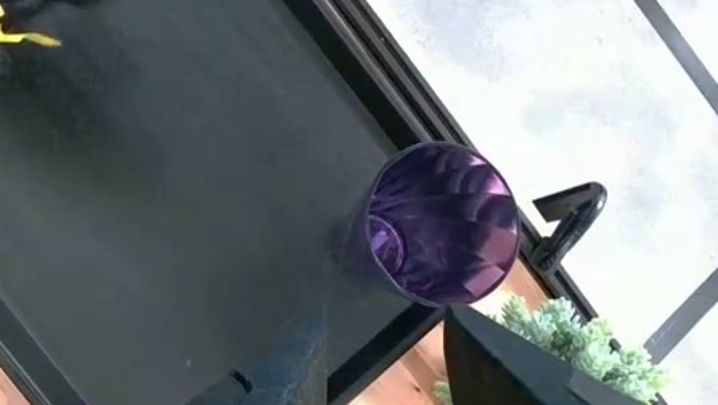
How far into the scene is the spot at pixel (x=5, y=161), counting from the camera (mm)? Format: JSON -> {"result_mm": 381}
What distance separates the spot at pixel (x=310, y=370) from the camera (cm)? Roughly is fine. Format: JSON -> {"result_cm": 7}
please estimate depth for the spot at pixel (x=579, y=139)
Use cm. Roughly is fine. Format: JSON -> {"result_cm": 151}
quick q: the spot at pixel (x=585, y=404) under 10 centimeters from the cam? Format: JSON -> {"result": true}
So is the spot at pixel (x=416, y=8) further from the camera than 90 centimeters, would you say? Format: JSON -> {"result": true}
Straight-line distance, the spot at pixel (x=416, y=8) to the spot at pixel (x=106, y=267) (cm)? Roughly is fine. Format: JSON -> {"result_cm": 127}
